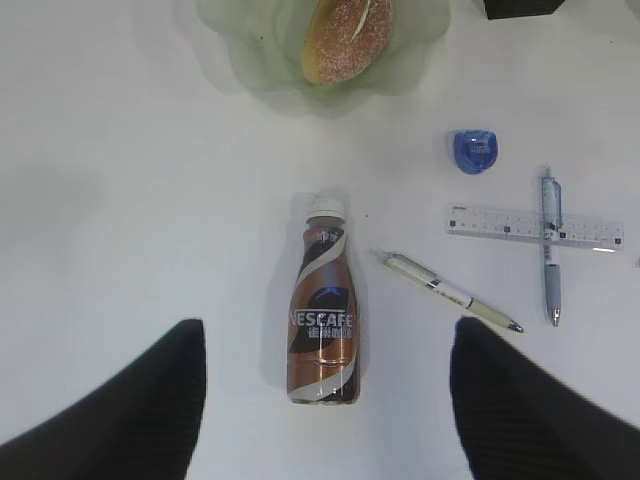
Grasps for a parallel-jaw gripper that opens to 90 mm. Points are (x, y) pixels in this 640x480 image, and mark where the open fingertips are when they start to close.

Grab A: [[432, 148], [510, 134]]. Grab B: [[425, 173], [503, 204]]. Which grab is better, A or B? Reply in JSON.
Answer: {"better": "A", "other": "misses"}

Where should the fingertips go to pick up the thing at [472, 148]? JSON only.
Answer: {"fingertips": [[445, 152], [502, 153]]}

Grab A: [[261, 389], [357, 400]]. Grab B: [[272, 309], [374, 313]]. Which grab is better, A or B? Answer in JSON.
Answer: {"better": "B", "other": "off_balance"}

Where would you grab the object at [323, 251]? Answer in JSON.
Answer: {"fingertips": [[276, 294], [369, 295]]}

